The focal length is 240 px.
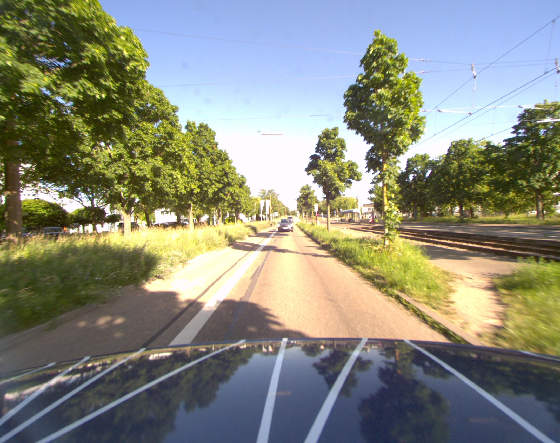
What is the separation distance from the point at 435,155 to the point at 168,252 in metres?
50.7

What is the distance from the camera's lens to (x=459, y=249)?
37.7ft

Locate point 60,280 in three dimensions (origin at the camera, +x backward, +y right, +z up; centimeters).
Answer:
(-434, -392, -106)

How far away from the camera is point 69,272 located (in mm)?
4883

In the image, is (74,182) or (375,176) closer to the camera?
(375,176)

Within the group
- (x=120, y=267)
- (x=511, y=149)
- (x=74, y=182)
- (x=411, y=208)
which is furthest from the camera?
(x=411, y=208)

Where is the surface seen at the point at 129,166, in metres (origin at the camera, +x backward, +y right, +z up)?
(-17.41, -10.92, 3.96)

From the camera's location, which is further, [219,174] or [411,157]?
[411,157]

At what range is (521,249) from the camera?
431 inches

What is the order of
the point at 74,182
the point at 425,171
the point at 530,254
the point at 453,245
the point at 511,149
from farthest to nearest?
the point at 425,171, the point at 511,149, the point at 74,182, the point at 453,245, the point at 530,254

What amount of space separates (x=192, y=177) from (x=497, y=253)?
25.3m

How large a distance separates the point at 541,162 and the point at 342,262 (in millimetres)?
31027

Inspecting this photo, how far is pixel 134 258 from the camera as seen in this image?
5.77 metres

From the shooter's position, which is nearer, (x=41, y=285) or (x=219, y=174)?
(x=41, y=285)

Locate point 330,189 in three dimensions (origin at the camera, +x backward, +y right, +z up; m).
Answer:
(-15.47, 3.30, 2.11)

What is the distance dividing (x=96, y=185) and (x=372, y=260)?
15.4m

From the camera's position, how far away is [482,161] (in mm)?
29266

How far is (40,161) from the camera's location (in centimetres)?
930

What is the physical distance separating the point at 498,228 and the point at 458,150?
1972 centimetres

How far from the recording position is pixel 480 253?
1028 centimetres

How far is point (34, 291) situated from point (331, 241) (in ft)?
34.3

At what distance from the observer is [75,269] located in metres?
4.83

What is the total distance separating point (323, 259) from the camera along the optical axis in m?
9.37
